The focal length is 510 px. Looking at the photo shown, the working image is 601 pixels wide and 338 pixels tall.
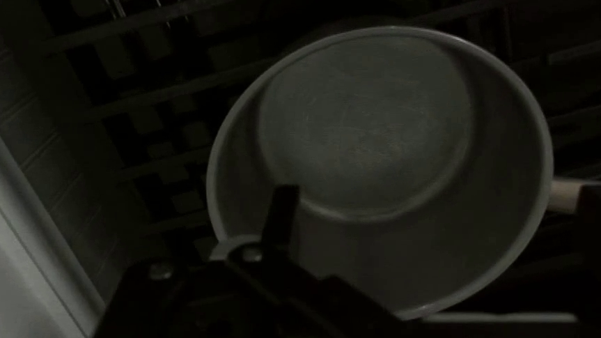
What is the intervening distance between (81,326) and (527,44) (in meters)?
0.456

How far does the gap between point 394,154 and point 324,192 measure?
60 mm

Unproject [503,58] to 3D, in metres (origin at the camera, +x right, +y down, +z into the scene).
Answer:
(0.151, -0.082, 0.365)

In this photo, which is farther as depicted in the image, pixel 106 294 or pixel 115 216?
pixel 106 294

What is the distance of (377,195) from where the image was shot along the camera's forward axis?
382mm

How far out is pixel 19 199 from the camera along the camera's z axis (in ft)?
1.453

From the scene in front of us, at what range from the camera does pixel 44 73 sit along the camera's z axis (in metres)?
0.348

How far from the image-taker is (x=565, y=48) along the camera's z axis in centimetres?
34.0

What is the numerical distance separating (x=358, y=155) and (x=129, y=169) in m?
0.170

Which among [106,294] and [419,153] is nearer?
[419,153]

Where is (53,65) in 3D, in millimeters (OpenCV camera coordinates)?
(-163, -69, 352)

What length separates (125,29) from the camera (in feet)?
1.099

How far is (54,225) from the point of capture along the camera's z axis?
481mm

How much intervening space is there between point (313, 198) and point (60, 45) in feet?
0.651

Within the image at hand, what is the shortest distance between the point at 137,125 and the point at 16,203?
0.123m

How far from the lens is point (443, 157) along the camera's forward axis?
1.183 ft

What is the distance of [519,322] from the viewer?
94mm

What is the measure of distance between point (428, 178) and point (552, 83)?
0.400 feet

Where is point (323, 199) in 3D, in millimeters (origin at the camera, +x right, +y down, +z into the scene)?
(18, 23, 386)

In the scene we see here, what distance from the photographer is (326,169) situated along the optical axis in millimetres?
375
